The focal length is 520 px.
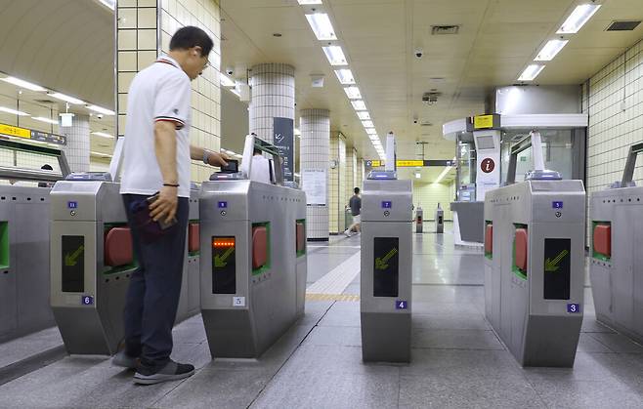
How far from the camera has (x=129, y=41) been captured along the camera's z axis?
4902 mm

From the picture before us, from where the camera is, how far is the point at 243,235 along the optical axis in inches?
113

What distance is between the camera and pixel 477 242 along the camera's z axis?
11.8m

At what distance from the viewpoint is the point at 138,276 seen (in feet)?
8.74

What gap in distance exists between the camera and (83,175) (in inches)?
120

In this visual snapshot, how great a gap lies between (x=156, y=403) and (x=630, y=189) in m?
3.28

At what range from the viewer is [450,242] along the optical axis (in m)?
13.9

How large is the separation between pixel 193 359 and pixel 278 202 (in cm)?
115

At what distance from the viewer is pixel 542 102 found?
38.2 ft

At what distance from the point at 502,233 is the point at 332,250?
759cm

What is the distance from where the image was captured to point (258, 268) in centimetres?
313

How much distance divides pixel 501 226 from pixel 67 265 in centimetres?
272

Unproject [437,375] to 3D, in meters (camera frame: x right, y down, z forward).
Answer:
(0.60, 0.89, 2.69)

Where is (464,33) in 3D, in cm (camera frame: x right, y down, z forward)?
(230, -275, 831)

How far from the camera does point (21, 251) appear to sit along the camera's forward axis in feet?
12.0

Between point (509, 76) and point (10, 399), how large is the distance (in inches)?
424

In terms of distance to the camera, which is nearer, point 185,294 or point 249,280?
point 249,280

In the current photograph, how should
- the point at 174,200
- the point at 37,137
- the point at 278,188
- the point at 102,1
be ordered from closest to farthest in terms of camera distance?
the point at 174,200, the point at 278,188, the point at 102,1, the point at 37,137

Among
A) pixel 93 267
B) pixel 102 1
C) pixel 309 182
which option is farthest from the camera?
pixel 309 182

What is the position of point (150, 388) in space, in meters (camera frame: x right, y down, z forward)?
(-0.83, 0.89, 2.50)

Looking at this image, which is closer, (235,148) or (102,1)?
(102,1)

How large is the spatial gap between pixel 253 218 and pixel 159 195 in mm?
660

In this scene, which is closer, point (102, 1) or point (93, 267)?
point (93, 267)
